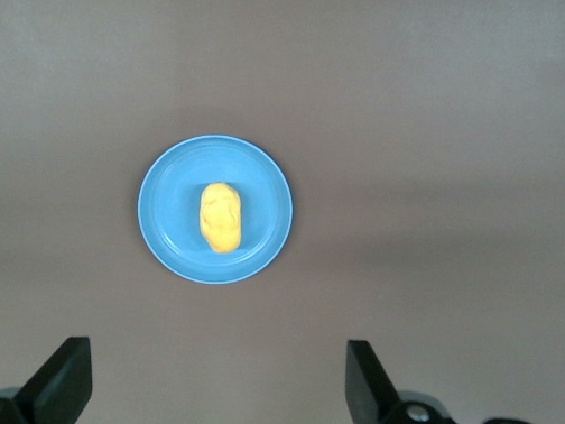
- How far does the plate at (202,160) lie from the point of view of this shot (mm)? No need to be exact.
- 564 millimetres
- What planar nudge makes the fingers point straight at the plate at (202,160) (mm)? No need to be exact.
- left 49 millimetres / up 52 millimetres
